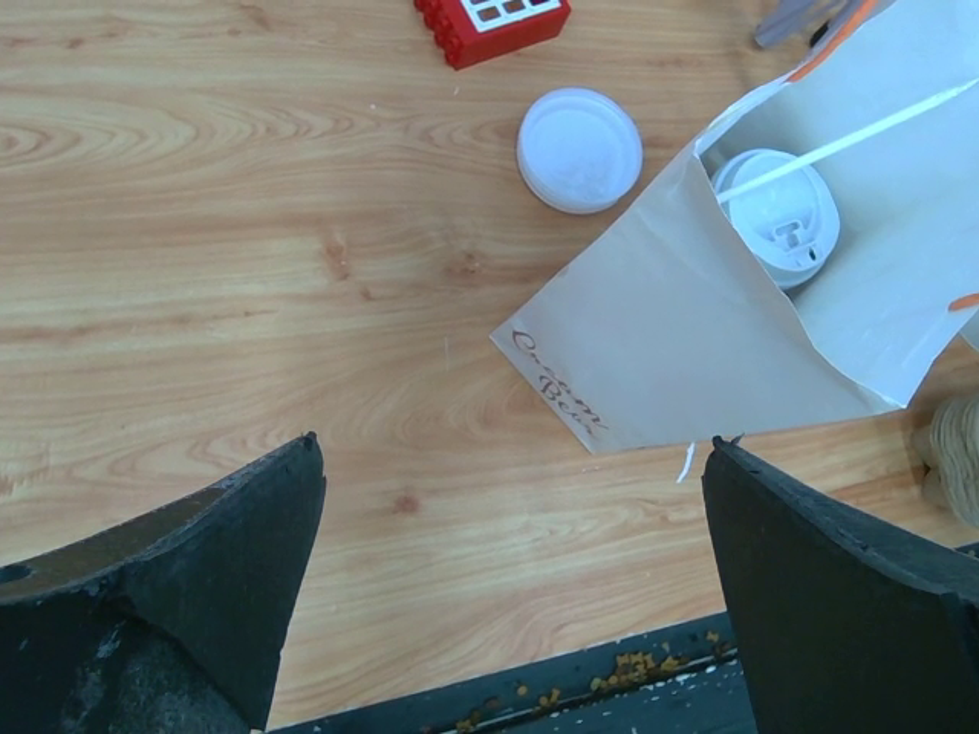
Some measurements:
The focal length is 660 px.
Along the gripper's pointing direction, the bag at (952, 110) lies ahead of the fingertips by 238 millimeters.
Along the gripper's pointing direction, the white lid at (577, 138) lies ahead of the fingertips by 360 millimeters.
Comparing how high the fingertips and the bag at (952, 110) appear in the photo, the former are lower.
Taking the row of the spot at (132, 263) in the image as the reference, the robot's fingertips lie below it.
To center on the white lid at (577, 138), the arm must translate right.
